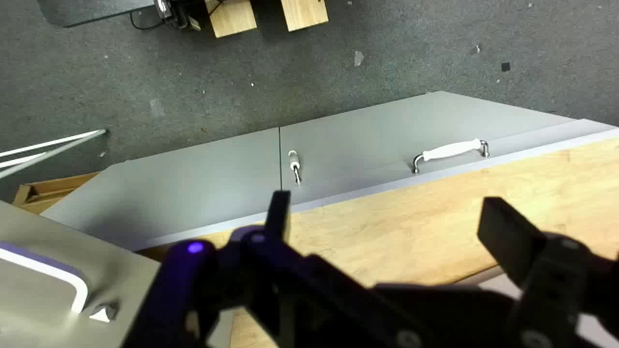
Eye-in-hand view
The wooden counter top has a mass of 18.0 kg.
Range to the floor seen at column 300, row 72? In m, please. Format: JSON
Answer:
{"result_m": 1.39}
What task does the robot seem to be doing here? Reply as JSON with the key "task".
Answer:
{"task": "reaching towards the handles on the grey cabinet fronts, perhaps to open or close one"}
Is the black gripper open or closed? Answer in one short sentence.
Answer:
The gripper is open.
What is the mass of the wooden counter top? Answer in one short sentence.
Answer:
The wooden counter top has a mass of 18.0 kg.
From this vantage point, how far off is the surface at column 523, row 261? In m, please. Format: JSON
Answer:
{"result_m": 0.12}
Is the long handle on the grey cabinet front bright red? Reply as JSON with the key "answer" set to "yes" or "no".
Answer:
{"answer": "no"}
